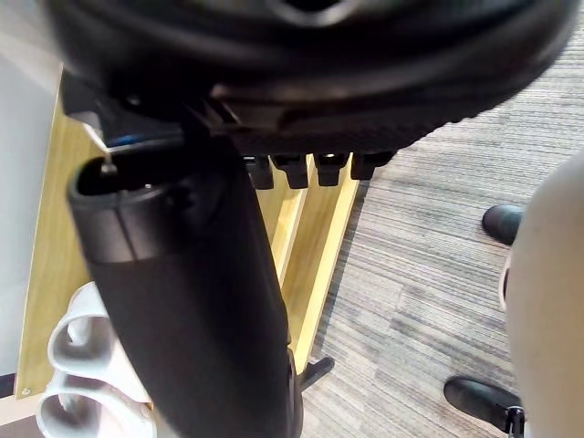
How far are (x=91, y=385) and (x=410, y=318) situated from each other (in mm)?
530

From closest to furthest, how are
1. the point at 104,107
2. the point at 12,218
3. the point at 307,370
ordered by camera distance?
1. the point at 104,107
2. the point at 12,218
3. the point at 307,370

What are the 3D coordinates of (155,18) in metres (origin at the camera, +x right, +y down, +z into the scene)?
(-0.019, -0.028, 0.037)

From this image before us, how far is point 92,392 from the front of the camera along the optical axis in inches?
12.03

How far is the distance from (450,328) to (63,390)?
1.967ft

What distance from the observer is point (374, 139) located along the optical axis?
0.063 metres

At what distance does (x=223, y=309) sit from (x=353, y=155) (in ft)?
0.288

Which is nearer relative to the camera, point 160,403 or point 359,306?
point 160,403

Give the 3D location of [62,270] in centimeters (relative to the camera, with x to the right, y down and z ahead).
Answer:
(-31.3, 6.5, 36.0)

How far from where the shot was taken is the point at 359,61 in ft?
0.135

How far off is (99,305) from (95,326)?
0.023 meters

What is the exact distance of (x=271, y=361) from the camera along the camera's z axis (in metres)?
0.066

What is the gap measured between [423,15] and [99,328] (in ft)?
1.280

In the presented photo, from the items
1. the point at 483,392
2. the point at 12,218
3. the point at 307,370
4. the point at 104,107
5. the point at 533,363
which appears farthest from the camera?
the point at 307,370

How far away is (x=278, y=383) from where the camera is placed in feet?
0.231

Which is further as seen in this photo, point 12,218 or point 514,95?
point 12,218

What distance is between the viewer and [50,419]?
0.303 m

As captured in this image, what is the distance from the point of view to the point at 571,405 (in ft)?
0.394

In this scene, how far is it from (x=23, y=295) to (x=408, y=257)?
62.5 centimetres

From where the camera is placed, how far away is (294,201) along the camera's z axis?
0.401 m

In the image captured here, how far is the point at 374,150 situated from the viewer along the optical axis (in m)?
0.071

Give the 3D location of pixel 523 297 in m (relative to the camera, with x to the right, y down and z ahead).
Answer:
(0.122, 0.042, 0.148)

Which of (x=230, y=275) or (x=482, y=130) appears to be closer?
(x=230, y=275)
